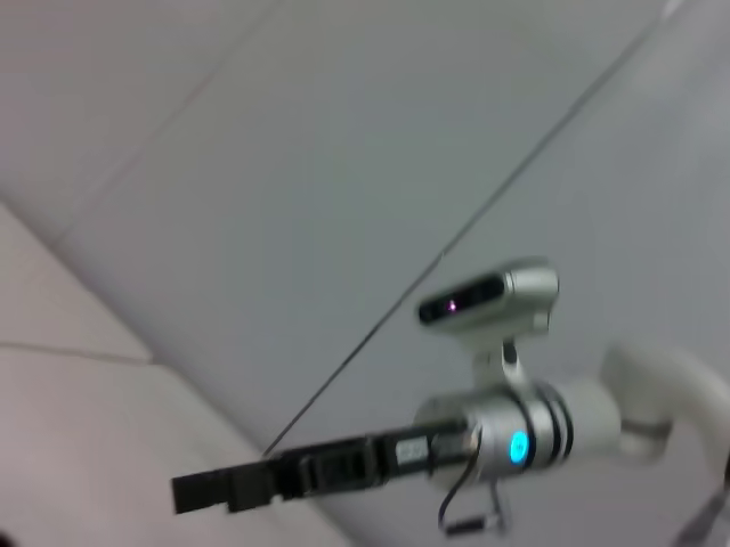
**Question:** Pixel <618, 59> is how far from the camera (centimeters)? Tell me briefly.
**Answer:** The z-distance from the camera to pixel <618, 59> is 77.6 cm.

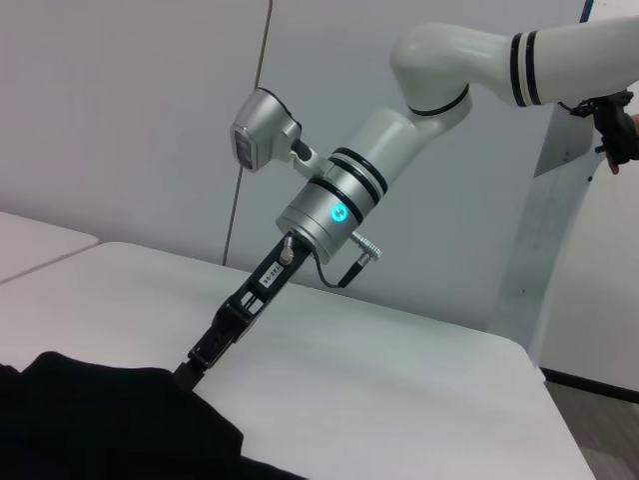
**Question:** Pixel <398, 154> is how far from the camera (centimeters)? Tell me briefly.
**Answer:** The z-distance from the camera to pixel <398, 154> is 50.1 cm.

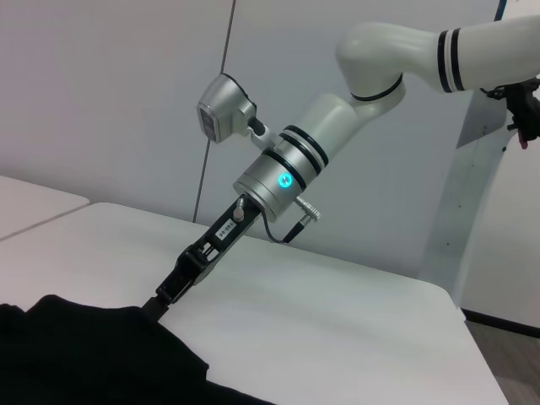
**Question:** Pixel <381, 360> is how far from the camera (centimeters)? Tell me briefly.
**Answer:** The z-distance from the camera to pixel <381, 360> is 52.0 cm.

